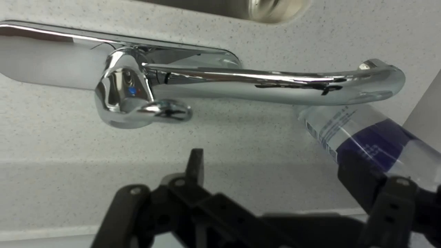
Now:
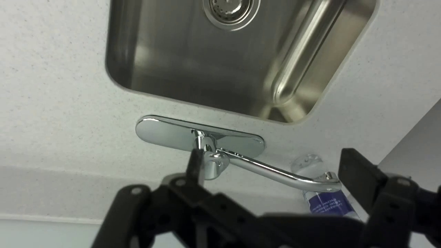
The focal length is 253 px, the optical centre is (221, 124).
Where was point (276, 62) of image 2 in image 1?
out of view
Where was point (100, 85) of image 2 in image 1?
out of view
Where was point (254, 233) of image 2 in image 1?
on the gripper
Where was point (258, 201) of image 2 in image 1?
[252, 172]
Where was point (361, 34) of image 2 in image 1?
out of view
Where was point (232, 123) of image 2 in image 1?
[173, 27]
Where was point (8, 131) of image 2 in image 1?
out of view
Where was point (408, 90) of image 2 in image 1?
out of view
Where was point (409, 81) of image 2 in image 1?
out of view
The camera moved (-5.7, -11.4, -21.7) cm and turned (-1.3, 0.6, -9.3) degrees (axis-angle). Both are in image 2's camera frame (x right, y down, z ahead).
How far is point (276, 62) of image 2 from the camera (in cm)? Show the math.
Same point in image 1: out of view, so can't triangulate
Depth by eye ≈ 58.5 cm
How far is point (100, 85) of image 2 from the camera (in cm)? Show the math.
Same point in image 1: out of view, so can't triangulate
Depth by eye ≈ 40.0 cm
